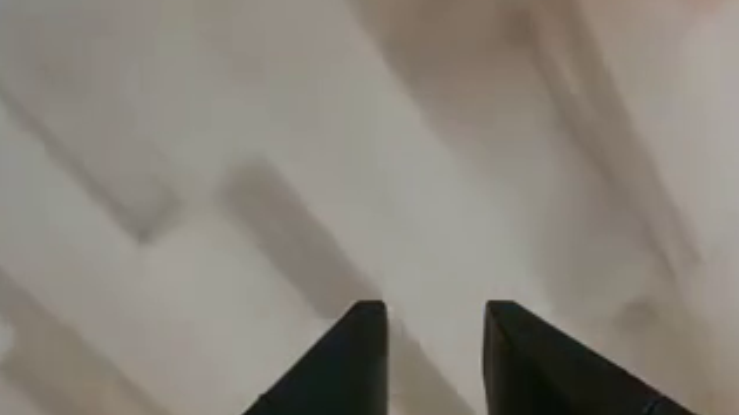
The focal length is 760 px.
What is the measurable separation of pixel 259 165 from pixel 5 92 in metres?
0.069

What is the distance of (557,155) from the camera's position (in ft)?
0.801

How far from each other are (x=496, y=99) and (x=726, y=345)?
0.472 feet

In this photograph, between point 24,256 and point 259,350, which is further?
point 259,350

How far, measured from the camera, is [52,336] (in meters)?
0.222

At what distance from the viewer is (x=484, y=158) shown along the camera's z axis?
0.238m

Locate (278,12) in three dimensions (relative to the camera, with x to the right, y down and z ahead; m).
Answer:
(-0.025, -0.053, 0.207)

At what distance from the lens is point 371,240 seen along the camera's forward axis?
0.238 metres

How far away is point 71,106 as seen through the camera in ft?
0.662

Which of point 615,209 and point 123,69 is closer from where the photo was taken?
point 123,69

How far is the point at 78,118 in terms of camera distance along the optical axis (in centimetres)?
20.3

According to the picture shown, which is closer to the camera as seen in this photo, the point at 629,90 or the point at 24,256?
the point at 24,256

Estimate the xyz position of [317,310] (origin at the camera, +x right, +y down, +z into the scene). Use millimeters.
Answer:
(-16, 32, 241)

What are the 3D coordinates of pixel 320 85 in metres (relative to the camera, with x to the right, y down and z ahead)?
(-0.014, -0.035, 0.217)

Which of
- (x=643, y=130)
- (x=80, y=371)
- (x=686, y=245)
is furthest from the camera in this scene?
(x=686, y=245)

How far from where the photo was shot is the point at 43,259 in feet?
0.701

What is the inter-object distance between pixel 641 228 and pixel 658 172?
0.067 ft

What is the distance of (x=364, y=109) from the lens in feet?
0.731

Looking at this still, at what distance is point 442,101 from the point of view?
0.747 ft

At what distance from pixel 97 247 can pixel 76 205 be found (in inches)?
0.54

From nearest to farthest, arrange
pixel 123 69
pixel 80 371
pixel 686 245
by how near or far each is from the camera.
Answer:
pixel 123 69 → pixel 80 371 → pixel 686 245

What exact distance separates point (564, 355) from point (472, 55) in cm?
15.2

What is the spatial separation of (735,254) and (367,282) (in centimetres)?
14.0
